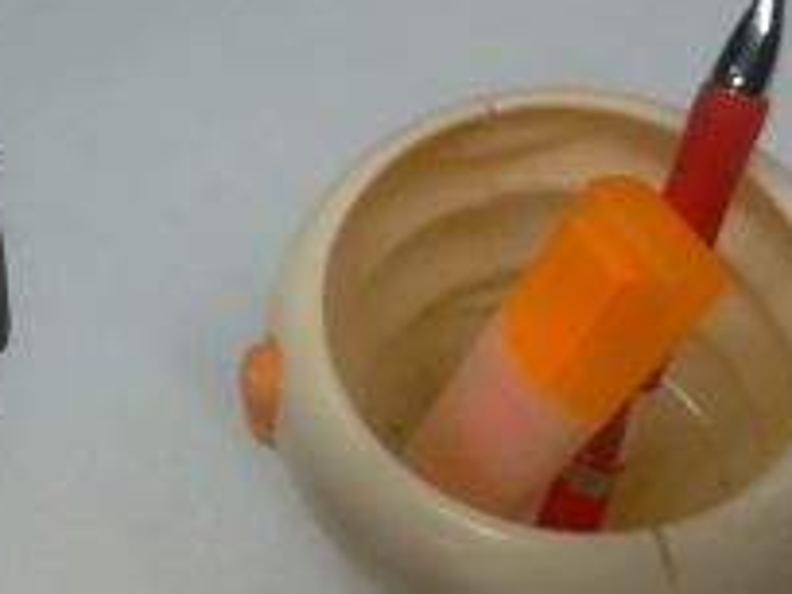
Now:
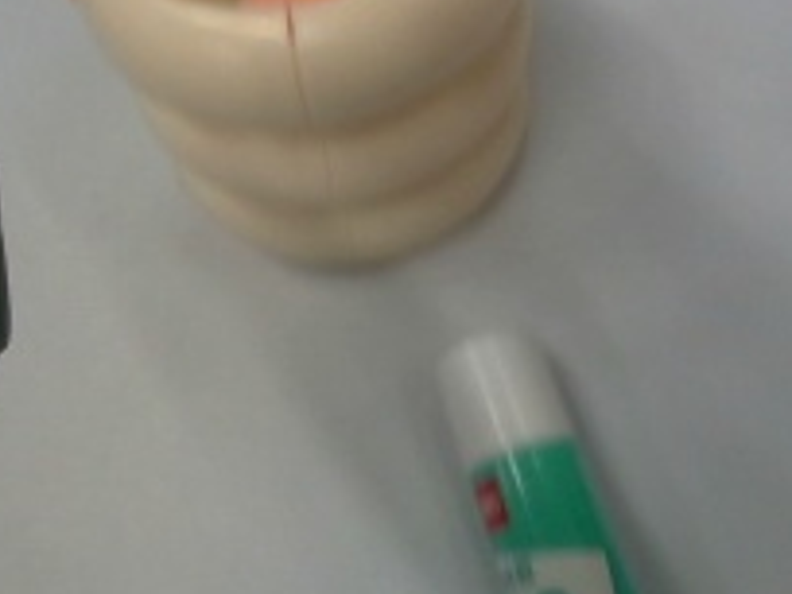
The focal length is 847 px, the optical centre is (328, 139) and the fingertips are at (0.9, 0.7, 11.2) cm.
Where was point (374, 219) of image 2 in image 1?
out of view
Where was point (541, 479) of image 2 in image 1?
out of view
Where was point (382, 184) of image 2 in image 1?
out of view
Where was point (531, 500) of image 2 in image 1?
out of view
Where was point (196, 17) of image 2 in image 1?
[480, 527]
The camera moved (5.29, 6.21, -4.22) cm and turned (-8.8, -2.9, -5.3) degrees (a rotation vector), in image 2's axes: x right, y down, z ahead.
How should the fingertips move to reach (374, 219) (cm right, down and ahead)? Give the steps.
Match in image 1: out of view, so can't triangulate
Estimated depth ≈ 20.8 cm
Right of the camera = (x − centre x) × depth / focal length = (374 − 328) × 20.8 / 847 = 1.1 cm
Down from the camera = (y − centre y) × depth / focal length = (219 − 139) × 20.8 / 847 = 2.0 cm
From the fingertips = (right, down, depth) − fingertips = (1.1, 2.0, 20.8) − (0.9, 0.7, 11.2) = (0.2, 1.3, 9.6) cm
Between the fingers? no
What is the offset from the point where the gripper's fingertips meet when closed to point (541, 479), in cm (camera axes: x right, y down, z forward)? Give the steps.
Match in image 1: out of view, so can't triangulate
Estimated depth ≈ 17.3 cm
Right of the camera = (x − centre x) × depth / focal length = (541 − 328) × 17.3 / 847 = 4.4 cm
Down from the camera = (y − centre y) × depth / focal length = (479 − 139) × 17.3 / 847 = 6.9 cm
From the fingertips = (right, down, depth) − fingertips = (4.4, 6.9, 17.3) − (0.9, 0.7, 11.2) = (3.5, 6.2, 6.1) cm
Between the fingers? no
